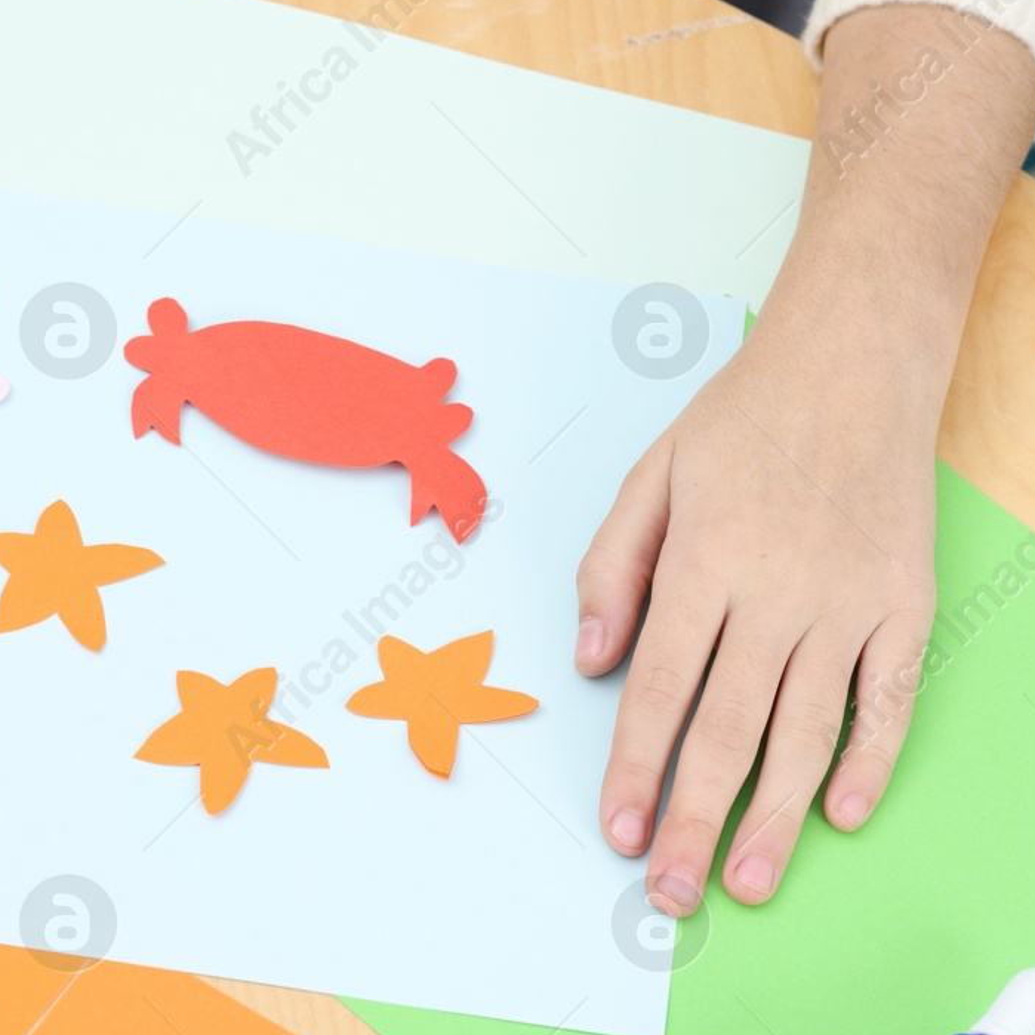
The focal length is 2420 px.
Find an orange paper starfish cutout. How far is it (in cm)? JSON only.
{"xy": [437, 695], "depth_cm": 56.3}
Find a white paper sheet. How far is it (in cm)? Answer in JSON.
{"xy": [219, 88], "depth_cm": 64.1}
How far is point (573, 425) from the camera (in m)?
0.604
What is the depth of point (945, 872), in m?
0.551
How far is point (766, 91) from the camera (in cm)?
65.8
